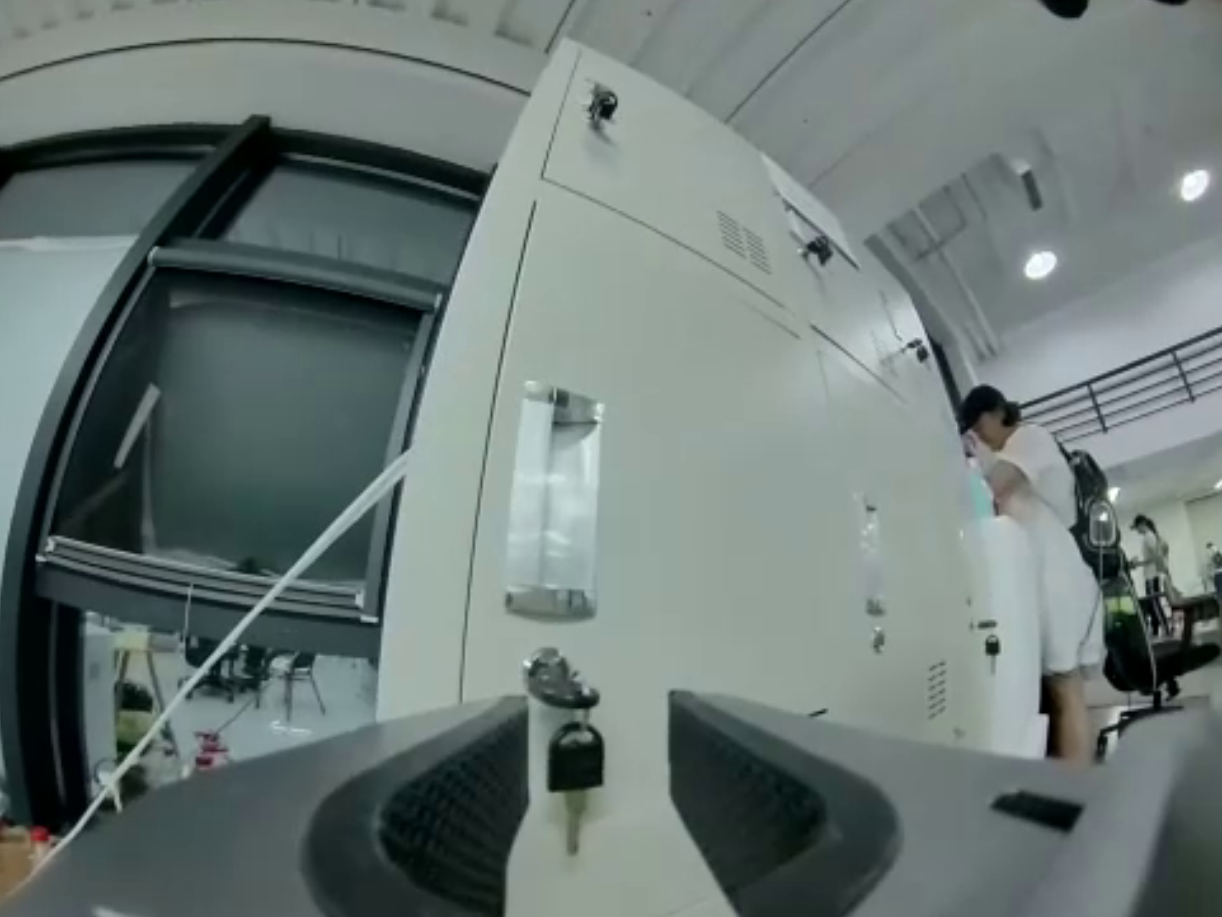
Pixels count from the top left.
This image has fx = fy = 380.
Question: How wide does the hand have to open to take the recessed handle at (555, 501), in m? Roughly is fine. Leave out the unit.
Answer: 0.04

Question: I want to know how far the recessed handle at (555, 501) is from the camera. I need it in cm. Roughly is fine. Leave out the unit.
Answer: 17

